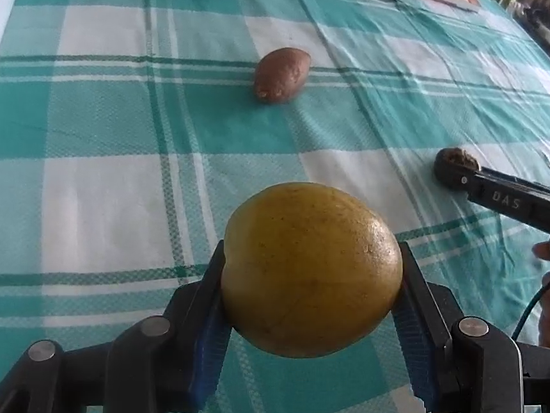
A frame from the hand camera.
(1) Q: distance between the brown sweet potato located at x=282, y=73 and the yellow-green round fruit located at x=310, y=261? [inches]
Solution: 8.6
(2) Give me the width of the yellow-green round fruit, please. [inches]
Solution: 1.7
(3) Tell me the distance from the viewpoint to the yellow-green round fruit. [inches]
Solution: 3.3
